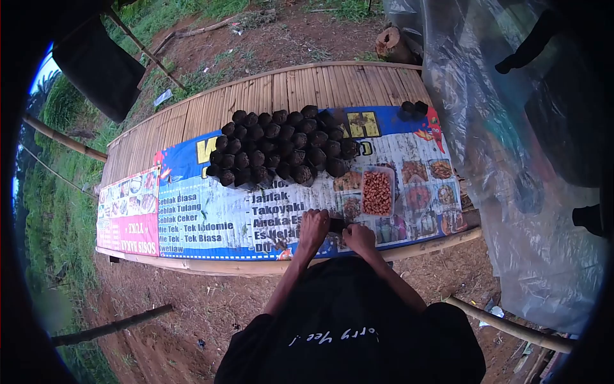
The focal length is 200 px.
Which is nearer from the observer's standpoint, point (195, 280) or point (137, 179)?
point (137, 179)

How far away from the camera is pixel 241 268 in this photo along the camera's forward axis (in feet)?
2.203

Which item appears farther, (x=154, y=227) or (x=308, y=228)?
(x=154, y=227)

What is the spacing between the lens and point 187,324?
4.557ft

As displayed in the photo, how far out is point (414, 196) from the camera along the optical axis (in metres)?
0.663

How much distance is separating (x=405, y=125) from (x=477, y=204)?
652 millimetres

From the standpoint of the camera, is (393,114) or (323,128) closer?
(323,128)

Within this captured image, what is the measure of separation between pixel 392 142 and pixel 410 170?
0.126 metres

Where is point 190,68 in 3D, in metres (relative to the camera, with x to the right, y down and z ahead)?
(-2.154, -2.153, 2.363)

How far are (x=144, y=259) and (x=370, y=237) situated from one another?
1.078 metres

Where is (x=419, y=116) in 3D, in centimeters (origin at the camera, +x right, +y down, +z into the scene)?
(43.2, -31.6, 68.5)

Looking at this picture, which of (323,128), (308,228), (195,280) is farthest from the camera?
(195,280)

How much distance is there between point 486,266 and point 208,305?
262.9 centimetres

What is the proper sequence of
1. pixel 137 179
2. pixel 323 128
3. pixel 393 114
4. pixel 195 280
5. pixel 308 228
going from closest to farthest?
pixel 308 228
pixel 323 128
pixel 393 114
pixel 137 179
pixel 195 280

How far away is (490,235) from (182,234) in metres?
1.563

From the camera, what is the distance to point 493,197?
2.306 feet

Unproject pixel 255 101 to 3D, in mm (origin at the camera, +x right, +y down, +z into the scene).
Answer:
(-266, -415, 791)

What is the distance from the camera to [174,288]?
4.754ft

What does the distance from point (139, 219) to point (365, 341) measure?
1174 mm

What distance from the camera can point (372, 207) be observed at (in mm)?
640

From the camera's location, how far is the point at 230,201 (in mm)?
711

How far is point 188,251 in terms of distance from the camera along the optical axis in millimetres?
696

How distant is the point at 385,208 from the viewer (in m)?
0.632
